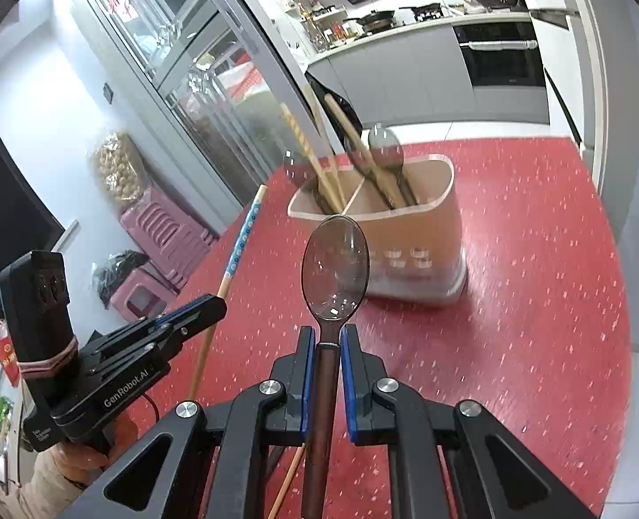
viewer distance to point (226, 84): 71.2 cm
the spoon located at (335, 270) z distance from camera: 12.7 cm
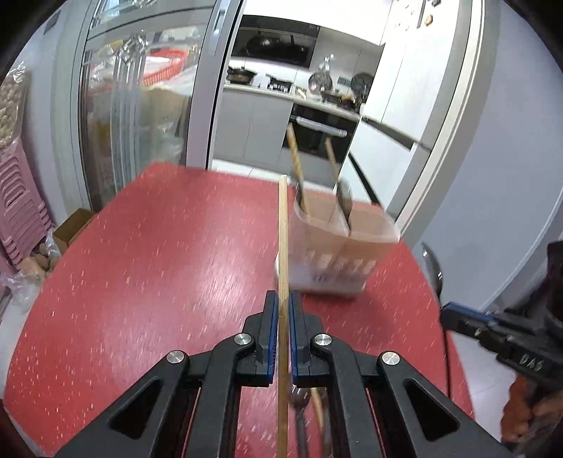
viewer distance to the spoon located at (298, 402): 20.0 cm
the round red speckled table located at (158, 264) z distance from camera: 30.2 cm
